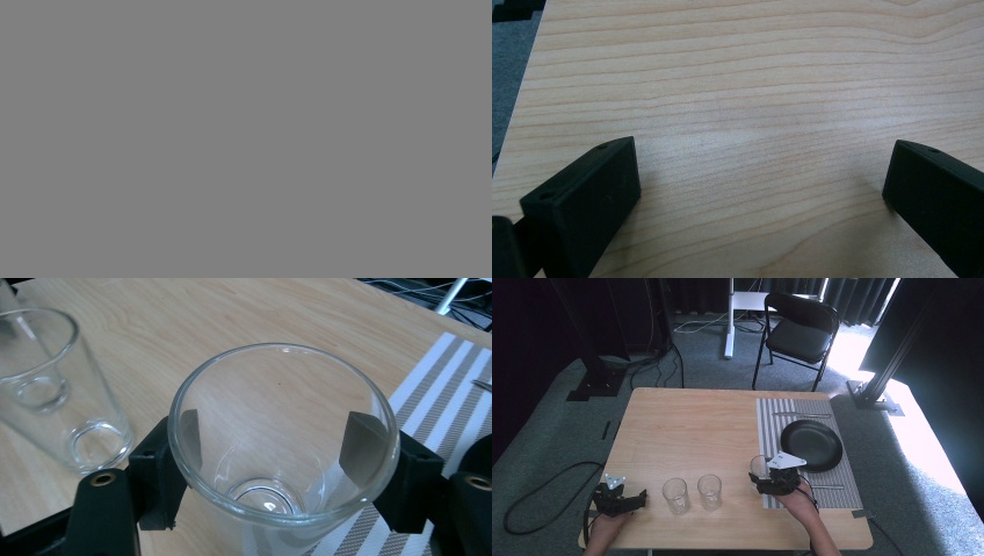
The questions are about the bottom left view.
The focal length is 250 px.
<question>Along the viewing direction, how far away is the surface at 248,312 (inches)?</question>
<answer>~14 in</answer>
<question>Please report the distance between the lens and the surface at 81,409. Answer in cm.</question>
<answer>~15 cm</answer>
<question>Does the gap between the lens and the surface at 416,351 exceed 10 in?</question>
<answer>yes</answer>
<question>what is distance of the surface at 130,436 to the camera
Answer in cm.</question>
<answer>~21 cm</answer>
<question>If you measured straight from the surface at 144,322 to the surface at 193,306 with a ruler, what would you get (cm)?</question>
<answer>~7 cm</answer>
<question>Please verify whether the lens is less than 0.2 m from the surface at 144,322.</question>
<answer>no</answer>
